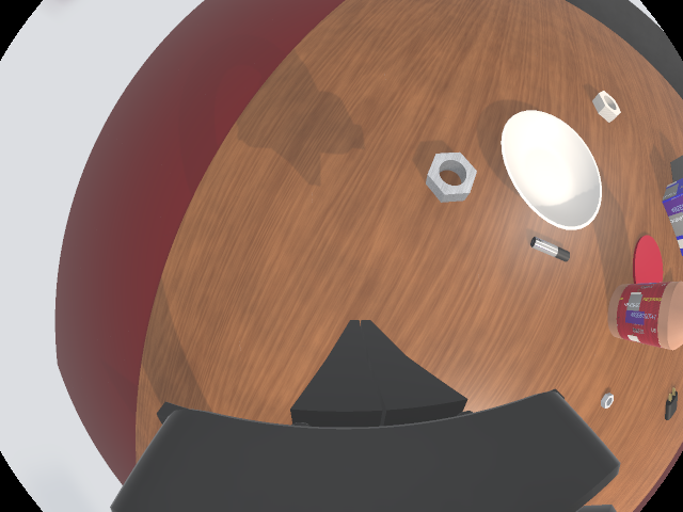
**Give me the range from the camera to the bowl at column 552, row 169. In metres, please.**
0.171 metres.

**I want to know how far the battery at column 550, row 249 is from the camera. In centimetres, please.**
Approximately 16.2 centimetres.

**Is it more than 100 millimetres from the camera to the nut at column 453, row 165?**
Yes

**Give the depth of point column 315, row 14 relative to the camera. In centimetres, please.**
Somewhere near 112.8 centimetres.

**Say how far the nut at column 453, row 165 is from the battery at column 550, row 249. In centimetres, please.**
About 11.7 centimetres apart.

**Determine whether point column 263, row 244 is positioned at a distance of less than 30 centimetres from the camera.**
Yes

